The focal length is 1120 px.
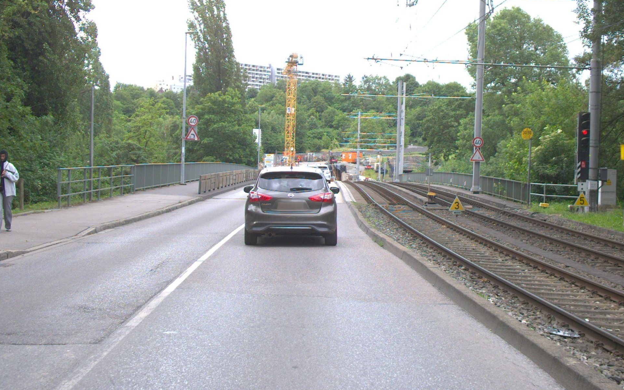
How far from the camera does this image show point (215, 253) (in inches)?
742

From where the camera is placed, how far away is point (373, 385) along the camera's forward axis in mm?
7933

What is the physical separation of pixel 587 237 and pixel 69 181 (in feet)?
49.5

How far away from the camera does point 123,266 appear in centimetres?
1666

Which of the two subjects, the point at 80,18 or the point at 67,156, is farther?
the point at 80,18

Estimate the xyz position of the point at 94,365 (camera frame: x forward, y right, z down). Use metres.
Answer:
(8.82, -1.72, 1.33)

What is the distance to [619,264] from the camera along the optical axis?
21511 millimetres

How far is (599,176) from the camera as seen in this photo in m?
41.5

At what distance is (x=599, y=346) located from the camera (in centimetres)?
1180

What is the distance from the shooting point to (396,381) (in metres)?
8.17

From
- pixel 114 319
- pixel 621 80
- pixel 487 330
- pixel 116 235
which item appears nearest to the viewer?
pixel 487 330

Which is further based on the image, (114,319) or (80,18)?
(80,18)

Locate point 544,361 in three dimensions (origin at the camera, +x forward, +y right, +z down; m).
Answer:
(8.50, 1.77, 1.25)

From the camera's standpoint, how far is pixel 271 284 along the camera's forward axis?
47.4 feet

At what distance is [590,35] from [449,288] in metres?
27.7

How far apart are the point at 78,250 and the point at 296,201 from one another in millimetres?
3972

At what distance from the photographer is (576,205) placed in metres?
43.5

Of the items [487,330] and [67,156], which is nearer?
[487,330]

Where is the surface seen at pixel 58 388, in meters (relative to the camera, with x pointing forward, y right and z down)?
(7.83, -1.77, 1.34)

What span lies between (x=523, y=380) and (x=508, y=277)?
10725mm

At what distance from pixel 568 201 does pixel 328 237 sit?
2505 centimetres

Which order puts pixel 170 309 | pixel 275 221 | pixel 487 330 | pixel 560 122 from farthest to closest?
pixel 560 122, pixel 275 221, pixel 170 309, pixel 487 330

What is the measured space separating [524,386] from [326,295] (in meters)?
5.45
